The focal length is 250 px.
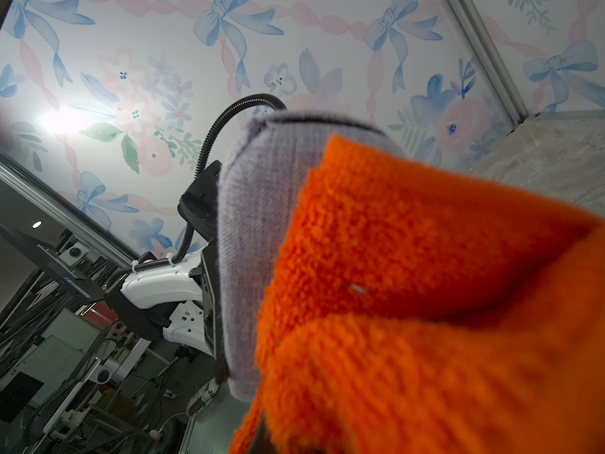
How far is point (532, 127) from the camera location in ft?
1.90

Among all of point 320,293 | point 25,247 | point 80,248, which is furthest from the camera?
point 80,248

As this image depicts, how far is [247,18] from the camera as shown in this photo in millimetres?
556

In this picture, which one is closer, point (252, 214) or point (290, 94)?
point (252, 214)

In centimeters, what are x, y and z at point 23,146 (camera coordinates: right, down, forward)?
(-67.4, -18.2, 62.0)

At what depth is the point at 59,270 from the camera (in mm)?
579

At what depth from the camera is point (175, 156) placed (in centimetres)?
63.5

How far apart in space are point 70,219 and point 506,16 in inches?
43.22

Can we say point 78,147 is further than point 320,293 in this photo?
Yes

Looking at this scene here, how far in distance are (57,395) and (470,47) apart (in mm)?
1111

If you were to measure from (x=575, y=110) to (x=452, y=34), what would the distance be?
30.6cm

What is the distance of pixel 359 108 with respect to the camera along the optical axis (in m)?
0.64

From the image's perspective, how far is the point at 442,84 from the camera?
641 millimetres

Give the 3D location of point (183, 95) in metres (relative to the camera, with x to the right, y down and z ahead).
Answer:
(-0.275, -0.283, 0.590)

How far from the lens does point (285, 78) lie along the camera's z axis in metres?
0.60

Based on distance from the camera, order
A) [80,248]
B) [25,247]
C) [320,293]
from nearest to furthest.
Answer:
[320,293] < [25,247] < [80,248]

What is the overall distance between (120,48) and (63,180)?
343mm

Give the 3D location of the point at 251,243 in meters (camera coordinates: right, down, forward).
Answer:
(-0.014, 0.004, 0.070)

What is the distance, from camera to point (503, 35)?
21.80 inches

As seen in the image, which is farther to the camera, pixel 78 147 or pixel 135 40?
pixel 78 147

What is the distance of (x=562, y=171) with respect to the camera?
17.90 inches

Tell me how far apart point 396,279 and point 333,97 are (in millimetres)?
650

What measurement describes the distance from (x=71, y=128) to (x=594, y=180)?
41.27 inches
